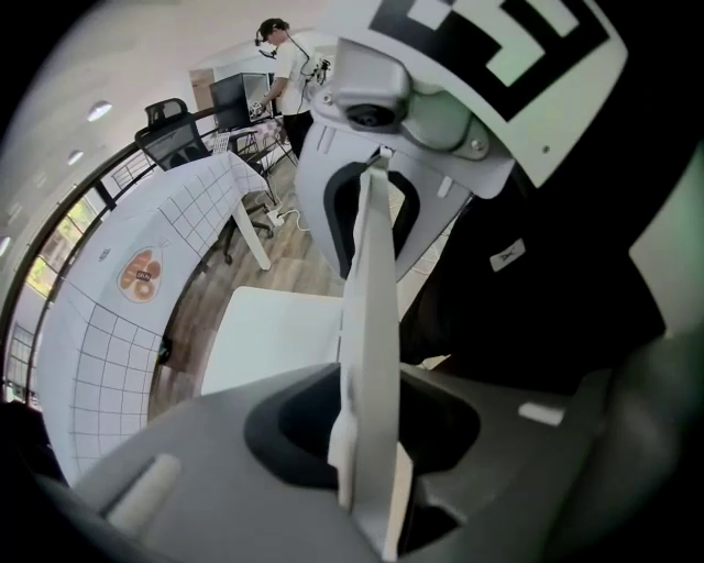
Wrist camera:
By my estimate, the spot at (x=281, y=207) is 1.4 metres from the camera.
Seen from the camera, the spot at (x=276, y=224) lies at a depth of 1.3 metres.
Of the spot at (x=278, y=222) and the spot at (x=270, y=197), the camera is closer to the spot at (x=278, y=222).
